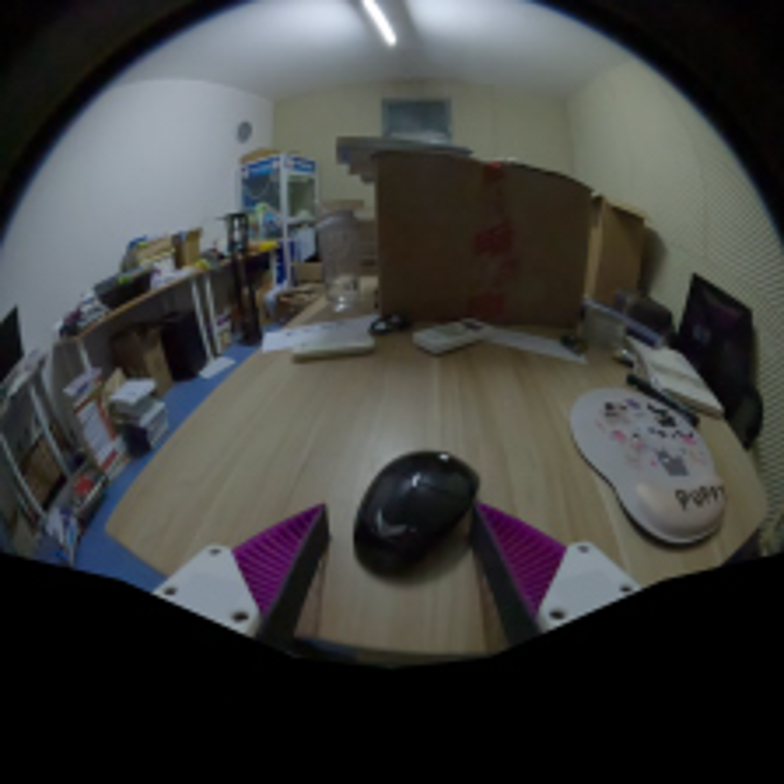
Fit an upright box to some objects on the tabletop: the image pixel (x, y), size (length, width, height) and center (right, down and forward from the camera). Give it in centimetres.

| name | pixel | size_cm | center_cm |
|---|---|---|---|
| black computer mouse | [418, 498] | [8.9, 5.8, 3.4] | [1.3, 7.8, 19.1] |

